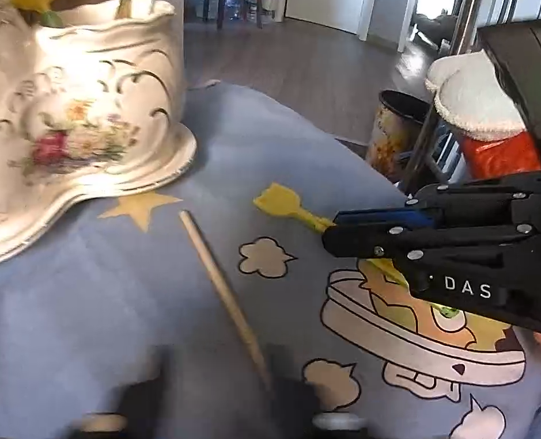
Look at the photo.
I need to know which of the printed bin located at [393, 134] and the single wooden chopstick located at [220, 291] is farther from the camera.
printed bin
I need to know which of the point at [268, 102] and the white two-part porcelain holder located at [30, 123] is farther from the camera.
point at [268, 102]
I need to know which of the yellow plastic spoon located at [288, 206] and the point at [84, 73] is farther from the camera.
yellow plastic spoon located at [288, 206]
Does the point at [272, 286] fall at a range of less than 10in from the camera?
Yes.
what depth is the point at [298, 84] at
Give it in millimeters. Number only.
1849
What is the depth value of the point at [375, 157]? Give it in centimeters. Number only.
115.7
